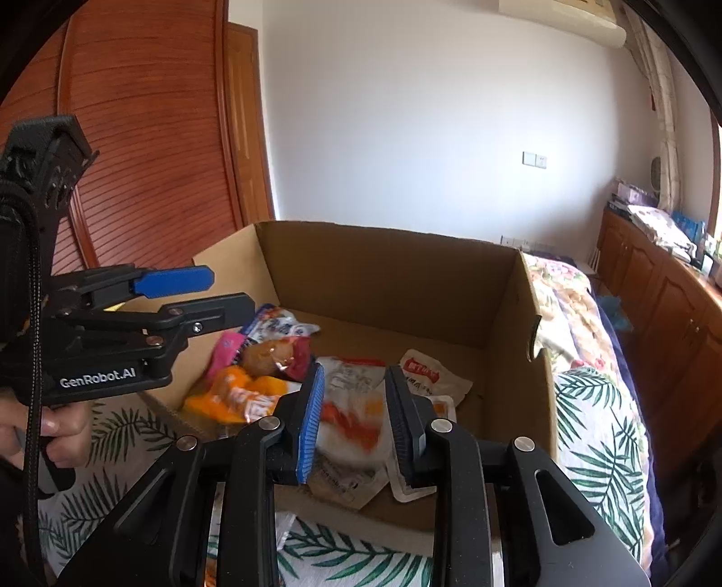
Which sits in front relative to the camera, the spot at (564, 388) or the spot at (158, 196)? spot at (564, 388)
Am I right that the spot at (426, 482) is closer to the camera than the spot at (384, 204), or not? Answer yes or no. Yes.
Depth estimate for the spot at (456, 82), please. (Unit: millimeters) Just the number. 1234
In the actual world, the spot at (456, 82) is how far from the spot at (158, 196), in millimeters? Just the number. 1703
